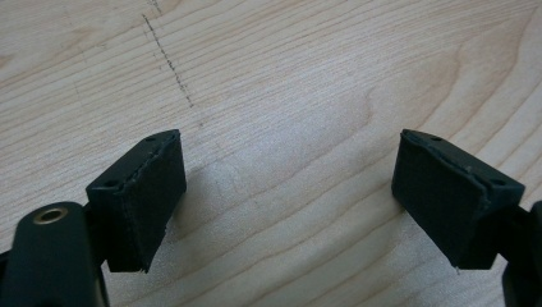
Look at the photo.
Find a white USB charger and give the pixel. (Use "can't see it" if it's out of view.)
can't see it
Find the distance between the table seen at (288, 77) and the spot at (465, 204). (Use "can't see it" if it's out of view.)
3.3 inches
